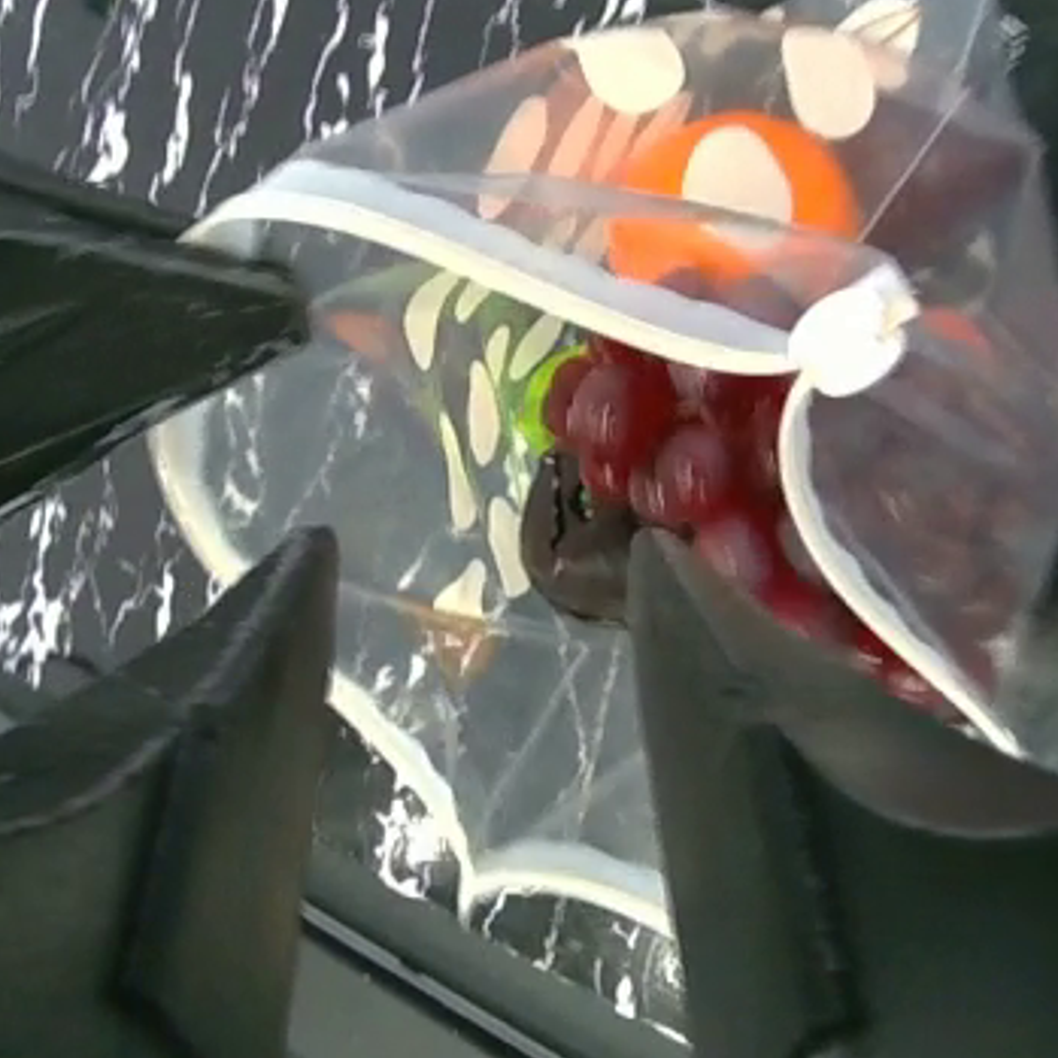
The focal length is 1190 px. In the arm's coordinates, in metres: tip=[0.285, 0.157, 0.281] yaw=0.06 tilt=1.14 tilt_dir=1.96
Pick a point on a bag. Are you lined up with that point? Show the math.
Bag: pixel (707, 274)
Spot straight below the gripper: (821, 570)
Offset right in the picture ≈ 0.010 m (measured parallel to the ground, though from here the point appears left of the landing spot)
Offset up in the picture ≈ 0.045 m
Picture right, in the arm's axes = (cos(yaw), sin(yaw)) = (cos(0.06), sin(0.06)) = (0.998, 0.060)
Picture up, in the arm's axes = (-sin(yaw), cos(yaw)) = (-0.060, 0.998)
Move = offset right × picture right + offset up × picture up = 0.010 × (0.998, 0.060) + 0.045 × (-0.060, 0.998) = (0.007, 0.046) m
Goal = tip + move = (0.285, 0.157) + (0.007, 0.046) = (0.292, 0.203) m
Distance to move = √(0.007² + 0.046²) = 0.047 m
Lined up (within 0.02 m)? 0.047 ≥ 0.02, so no
